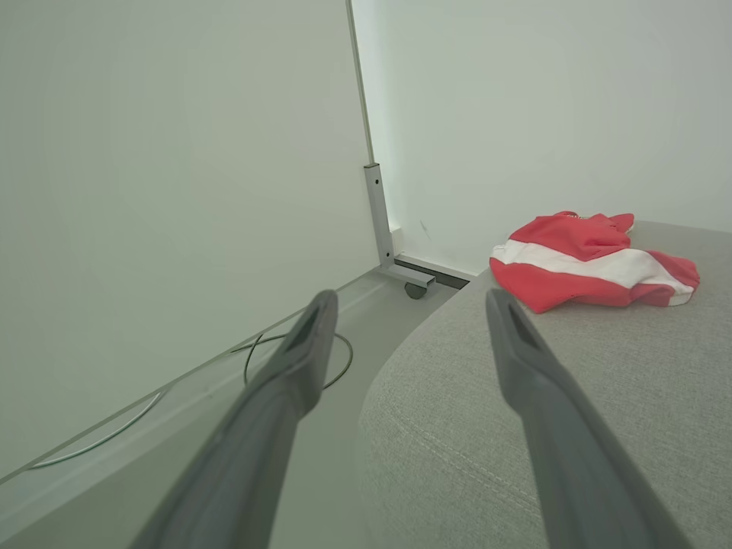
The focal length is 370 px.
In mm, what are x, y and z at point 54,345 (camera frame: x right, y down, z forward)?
(-503, 115, 627)

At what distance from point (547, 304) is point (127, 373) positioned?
734mm

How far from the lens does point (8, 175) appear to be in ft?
1.806

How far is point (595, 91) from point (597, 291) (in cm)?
52.0

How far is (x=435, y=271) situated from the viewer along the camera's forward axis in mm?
1087

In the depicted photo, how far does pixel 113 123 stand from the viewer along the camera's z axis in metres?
0.622

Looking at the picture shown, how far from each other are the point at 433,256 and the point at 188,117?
690mm

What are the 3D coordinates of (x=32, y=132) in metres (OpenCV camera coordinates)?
(-0.472, -0.201, 0.558)

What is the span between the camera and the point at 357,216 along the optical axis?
102.0cm

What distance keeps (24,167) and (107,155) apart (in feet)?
0.350

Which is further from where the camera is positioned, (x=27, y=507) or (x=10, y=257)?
(x=27, y=507)

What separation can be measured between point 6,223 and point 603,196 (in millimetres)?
997

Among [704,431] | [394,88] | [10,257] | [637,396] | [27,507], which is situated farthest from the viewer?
[394,88]

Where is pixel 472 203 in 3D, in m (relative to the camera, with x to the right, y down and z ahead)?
(0.271, -0.180, 0.929)

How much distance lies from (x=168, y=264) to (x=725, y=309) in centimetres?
81.4

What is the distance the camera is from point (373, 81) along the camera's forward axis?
3.249 ft

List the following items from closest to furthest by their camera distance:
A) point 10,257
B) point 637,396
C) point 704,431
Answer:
point 704,431 < point 637,396 < point 10,257

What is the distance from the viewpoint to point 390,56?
0.954 m

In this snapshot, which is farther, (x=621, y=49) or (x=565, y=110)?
(x=565, y=110)

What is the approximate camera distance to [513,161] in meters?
0.811

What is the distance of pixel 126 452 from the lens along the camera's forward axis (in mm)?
744

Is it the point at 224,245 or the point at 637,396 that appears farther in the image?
the point at 224,245

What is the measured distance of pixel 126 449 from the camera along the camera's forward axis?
747mm
